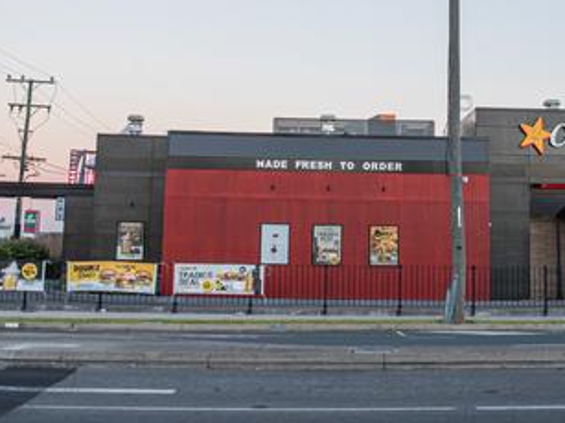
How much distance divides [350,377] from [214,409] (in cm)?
272

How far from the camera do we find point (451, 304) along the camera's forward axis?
18907 millimetres

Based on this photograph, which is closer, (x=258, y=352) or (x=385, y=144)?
(x=258, y=352)

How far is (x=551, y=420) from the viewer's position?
810 cm

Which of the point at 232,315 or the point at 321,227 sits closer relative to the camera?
the point at 232,315

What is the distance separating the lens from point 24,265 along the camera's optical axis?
22.8 meters

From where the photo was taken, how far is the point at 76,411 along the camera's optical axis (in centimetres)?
911

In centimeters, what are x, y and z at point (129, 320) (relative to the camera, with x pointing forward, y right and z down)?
(1915, -372, 271)

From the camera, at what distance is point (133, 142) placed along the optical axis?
29637mm

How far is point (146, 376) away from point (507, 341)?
23.8 feet

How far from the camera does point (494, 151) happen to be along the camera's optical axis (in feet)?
91.8

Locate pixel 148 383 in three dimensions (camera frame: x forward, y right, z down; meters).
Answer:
(10.92, -1.86, 2.43)

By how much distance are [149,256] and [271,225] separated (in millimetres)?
4937

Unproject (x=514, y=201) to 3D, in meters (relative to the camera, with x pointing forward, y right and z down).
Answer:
(27.55, 8.90, -0.38)

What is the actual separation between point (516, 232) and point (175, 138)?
13269 mm

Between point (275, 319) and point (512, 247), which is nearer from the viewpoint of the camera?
point (275, 319)

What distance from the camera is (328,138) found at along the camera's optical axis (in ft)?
91.2

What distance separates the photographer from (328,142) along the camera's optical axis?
27.8m

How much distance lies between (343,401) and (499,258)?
1919 centimetres

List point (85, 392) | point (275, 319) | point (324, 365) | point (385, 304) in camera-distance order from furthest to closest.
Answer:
point (385, 304) > point (275, 319) > point (324, 365) > point (85, 392)

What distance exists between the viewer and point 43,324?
18964mm

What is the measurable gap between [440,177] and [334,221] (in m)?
4.36

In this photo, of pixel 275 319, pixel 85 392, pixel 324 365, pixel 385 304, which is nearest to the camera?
pixel 85 392
